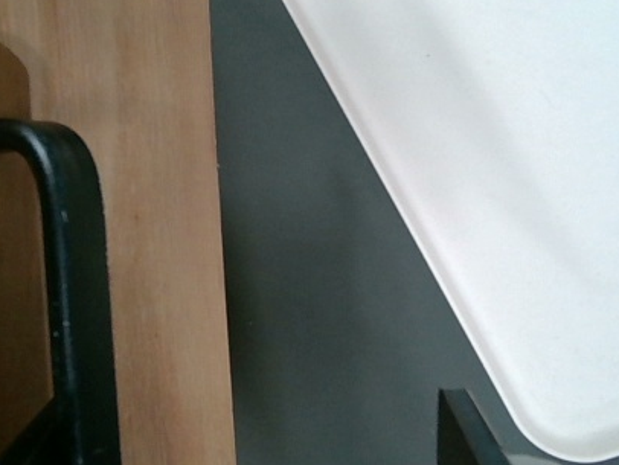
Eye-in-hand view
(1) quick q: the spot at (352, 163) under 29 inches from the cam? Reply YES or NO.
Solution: YES
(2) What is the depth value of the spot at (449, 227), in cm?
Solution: ~36.1 centimetres
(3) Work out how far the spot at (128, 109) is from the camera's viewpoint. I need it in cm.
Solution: ~18.6 centimetres
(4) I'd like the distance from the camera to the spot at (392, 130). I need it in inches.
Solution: ~14.5 inches
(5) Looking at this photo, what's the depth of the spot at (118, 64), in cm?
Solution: ~18.3 centimetres
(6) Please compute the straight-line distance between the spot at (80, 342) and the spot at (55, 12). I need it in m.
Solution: ~0.099 metres
